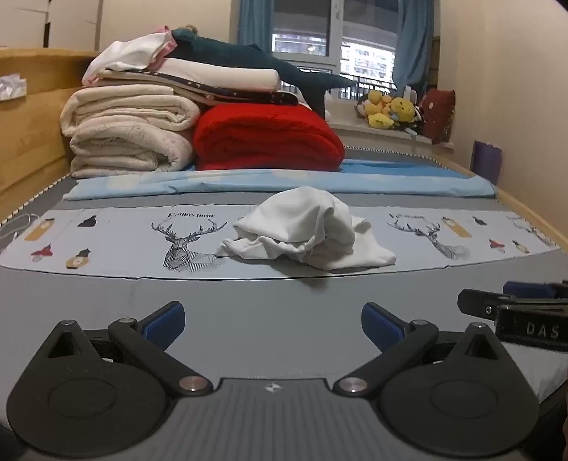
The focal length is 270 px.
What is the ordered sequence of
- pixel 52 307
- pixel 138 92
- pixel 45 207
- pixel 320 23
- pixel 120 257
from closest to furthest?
pixel 52 307 → pixel 120 257 → pixel 45 207 → pixel 138 92 → pixel 320 23

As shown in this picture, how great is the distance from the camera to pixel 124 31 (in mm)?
1071

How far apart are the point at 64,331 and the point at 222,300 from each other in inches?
14.87

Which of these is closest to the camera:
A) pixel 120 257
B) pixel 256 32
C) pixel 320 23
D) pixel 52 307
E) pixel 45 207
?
pixel 52 307

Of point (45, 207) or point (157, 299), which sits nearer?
point (157, 299)

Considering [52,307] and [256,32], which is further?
[256,32]

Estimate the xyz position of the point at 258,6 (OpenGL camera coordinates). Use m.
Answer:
(-0.173, 1.723, -1.550)

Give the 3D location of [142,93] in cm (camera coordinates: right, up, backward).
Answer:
(-55.4, 54.7, -87.6)

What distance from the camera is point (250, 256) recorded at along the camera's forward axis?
0.532 meters

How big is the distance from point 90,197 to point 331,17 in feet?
7.807

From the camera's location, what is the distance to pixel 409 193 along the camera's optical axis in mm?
961

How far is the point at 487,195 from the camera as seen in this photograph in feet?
3.430

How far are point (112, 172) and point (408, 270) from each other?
1071 mm

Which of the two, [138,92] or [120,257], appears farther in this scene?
[138,92]

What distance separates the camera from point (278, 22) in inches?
74.23

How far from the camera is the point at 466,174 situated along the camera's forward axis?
4.243 feet

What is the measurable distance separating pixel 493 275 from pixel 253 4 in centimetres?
221.1

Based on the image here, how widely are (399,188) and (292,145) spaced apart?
17.17 inches

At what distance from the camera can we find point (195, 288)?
452mm

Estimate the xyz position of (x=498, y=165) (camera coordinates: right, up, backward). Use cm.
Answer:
(139.9, 43.1, -133.1)

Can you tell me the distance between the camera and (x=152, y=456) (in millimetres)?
33

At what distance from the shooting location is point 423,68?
1.816m

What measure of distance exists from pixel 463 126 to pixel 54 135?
7.626 ft
